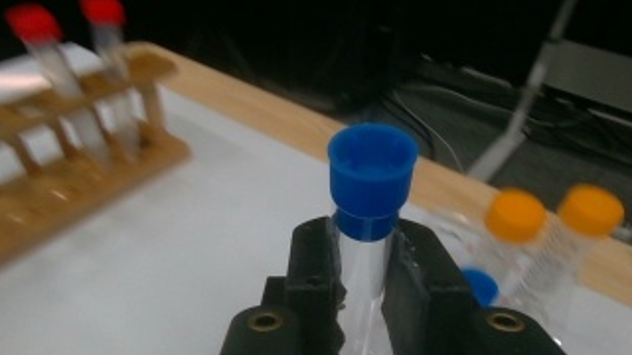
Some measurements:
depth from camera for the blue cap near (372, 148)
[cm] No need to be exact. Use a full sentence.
Relative to the camera, the blue cap near (372, 148) sits at a depth of 7 cm.

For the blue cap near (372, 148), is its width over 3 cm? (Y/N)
N

